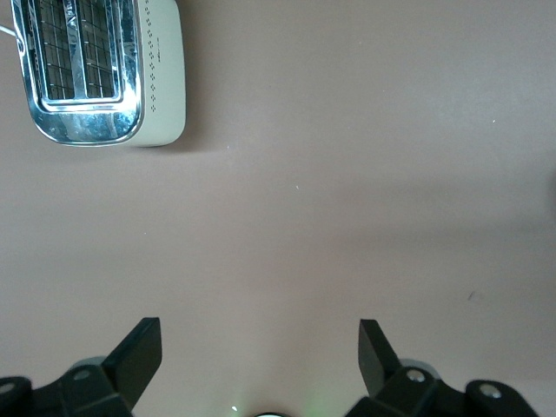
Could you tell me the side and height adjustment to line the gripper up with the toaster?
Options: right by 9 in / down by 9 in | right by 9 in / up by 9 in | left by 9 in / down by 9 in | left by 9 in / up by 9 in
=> left by 9 in / up by 9 in
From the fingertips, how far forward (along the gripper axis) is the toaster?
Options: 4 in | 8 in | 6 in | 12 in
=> 12 in
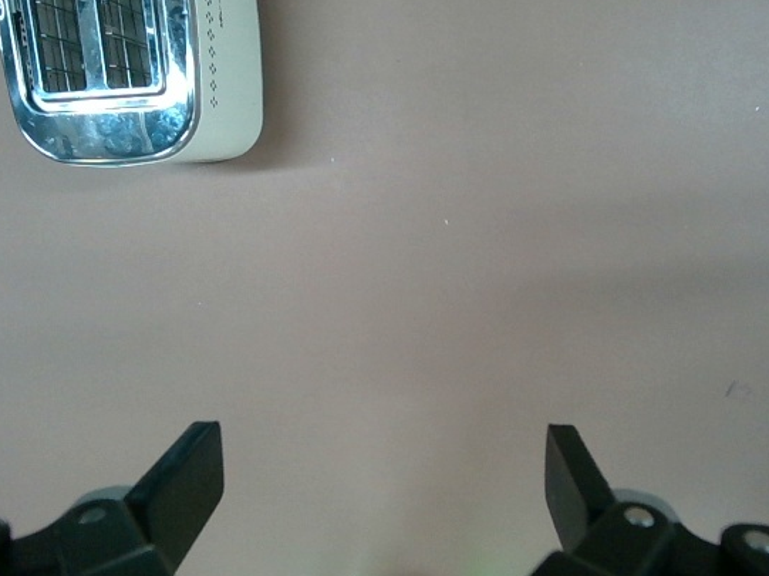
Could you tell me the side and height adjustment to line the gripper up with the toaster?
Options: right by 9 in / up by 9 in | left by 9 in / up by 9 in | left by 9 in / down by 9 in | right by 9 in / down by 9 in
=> left by 9 in / up by 9 in
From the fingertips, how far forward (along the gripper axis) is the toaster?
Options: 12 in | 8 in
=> 12 in
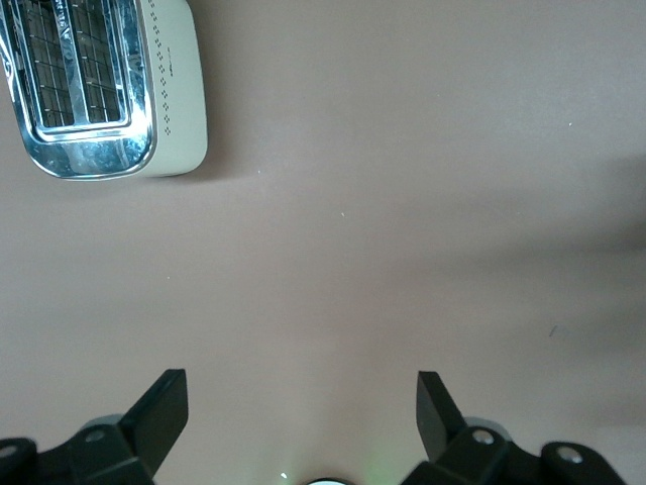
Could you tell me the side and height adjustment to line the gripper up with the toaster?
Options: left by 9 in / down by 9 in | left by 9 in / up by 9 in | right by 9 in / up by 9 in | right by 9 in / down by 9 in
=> left by 9 in / up by 9 in
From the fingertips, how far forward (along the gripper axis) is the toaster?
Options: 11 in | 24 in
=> 11 in
